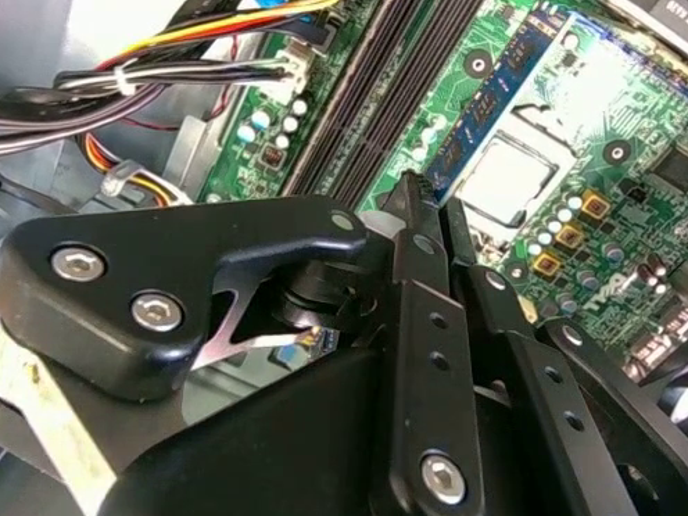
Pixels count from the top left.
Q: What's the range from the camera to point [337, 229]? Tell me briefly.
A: Point [337, 229] appears at a camera distance of 11.4cm.
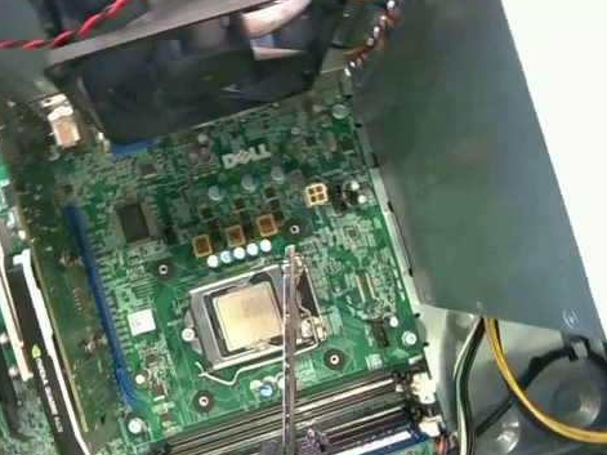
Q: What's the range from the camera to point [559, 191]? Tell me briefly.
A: Point [559, 191] appears at a camera distance of 15.3cm.
